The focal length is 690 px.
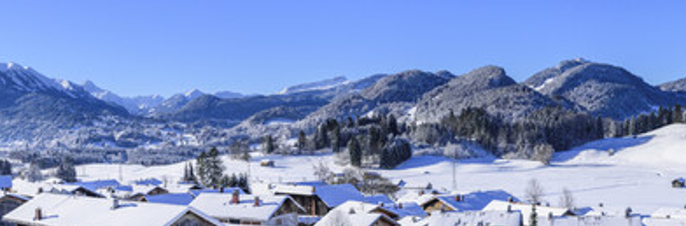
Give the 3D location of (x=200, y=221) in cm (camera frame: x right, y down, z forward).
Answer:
(-990, 752, 4690)

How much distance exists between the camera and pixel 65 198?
53777mm

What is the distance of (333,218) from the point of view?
70.3 metres

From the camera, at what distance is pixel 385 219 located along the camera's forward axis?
246ft

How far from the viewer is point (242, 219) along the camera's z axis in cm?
7477

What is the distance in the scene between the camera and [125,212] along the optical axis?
4629cm

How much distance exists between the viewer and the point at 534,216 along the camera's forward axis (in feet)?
237

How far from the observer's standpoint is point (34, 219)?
50942mm

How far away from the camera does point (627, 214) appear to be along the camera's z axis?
239 ft

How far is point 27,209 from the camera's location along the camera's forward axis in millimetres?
54720
